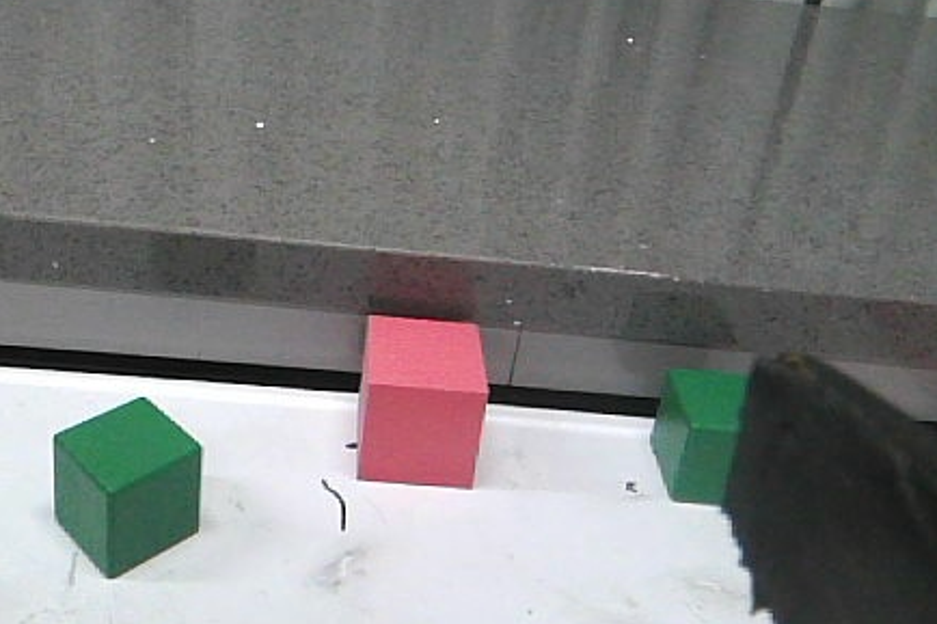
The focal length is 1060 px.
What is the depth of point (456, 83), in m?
0.802
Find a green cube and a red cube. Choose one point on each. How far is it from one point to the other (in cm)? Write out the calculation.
Green cube: pixel (128, 471), depth ~ 45.5 cm
Red cube: pixel (426, 391), depth ~ 51.0 cm
Gap across the image ~ 13.2 cm
Depth gap = 51.0 - 45.5 = 5.5 cm
Distance = sqrt(gap across the image**2 + depth gap**2) = sqrt(13.2**2 + 5.5**2) = 14.3 cm
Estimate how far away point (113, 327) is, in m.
0.589
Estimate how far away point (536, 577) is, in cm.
49.0
